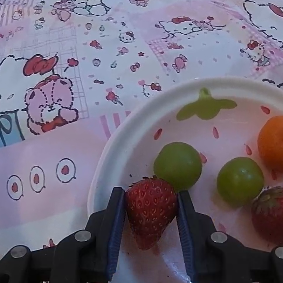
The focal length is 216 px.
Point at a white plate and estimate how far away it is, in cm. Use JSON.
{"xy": [112, 140], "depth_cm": 13.6}
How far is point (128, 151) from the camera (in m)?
0.139
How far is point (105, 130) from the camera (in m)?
0.149
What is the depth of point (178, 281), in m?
0.114
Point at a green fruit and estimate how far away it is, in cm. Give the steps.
Location: (177, 166)
Edges: (160, 151), (197, 179)
Span in the image = sqrt((197 - 160)^2 + (179 - 151)^2) = 46 px
Physical span ≈ 3.0 cm
Distance = focal length * physical span / span in the image = 216 * 3.0 / 46 = 14.1 cm
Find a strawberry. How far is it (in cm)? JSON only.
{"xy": [149, 217], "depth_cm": 10.2}
